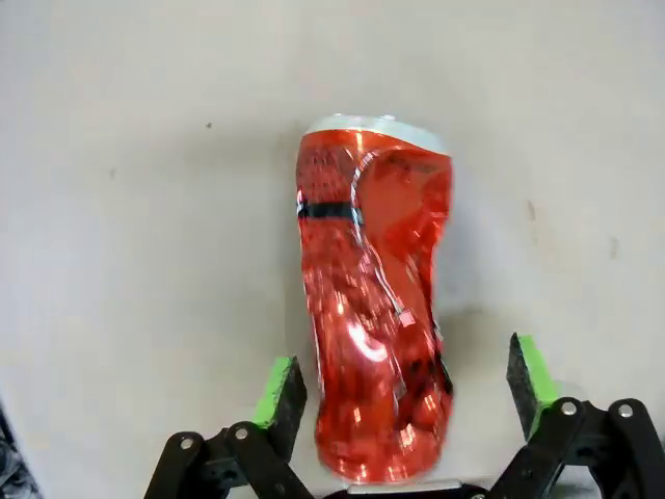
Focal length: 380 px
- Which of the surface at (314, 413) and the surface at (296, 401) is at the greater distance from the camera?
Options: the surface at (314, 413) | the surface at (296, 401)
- the surface at (314, 413)
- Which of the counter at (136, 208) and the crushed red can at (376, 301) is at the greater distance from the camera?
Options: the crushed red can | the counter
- the counter
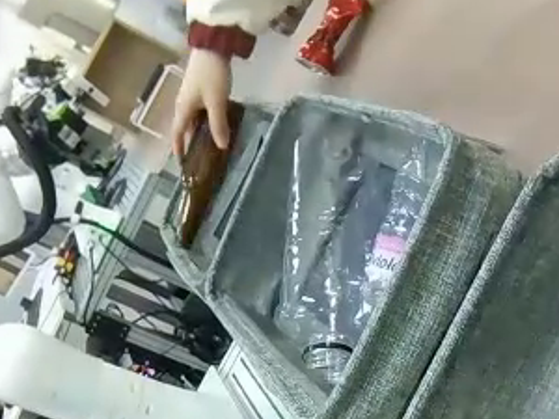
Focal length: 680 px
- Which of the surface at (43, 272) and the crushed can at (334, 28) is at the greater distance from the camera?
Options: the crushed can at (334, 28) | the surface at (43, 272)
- the surface at (43, 272)
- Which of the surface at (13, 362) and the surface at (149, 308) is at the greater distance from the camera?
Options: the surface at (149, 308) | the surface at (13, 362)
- the surface at (149, 308)
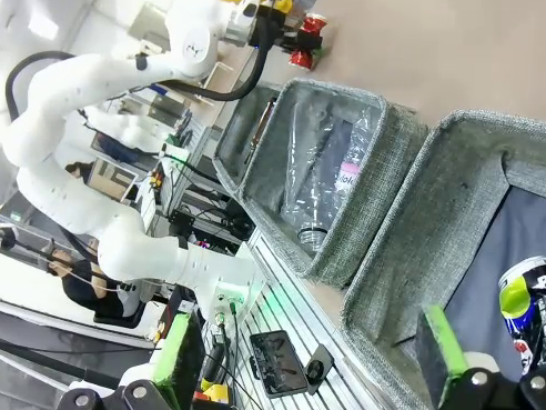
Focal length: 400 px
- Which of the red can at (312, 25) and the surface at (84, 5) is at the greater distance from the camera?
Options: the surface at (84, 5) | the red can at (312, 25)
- the surface at (84, 5)
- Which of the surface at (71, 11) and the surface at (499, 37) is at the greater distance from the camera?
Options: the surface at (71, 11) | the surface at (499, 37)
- the surface at (71, 11)
